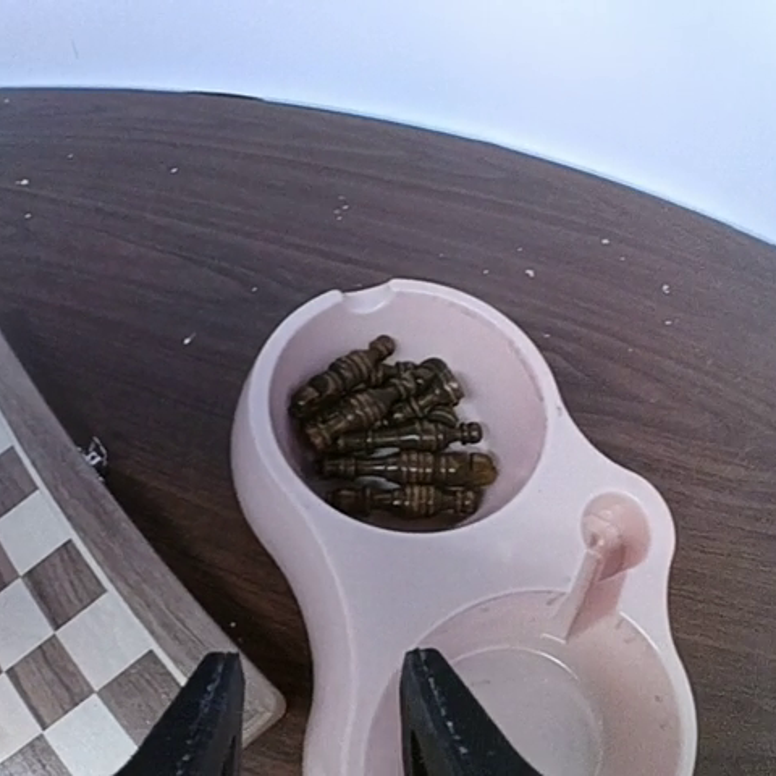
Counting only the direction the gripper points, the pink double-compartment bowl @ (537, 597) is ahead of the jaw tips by 7.3 centimeters.
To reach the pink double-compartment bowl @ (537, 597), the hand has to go right.
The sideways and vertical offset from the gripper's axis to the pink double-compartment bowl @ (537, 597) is 8.1 centimeters to the right and 5.9 centimeters down.
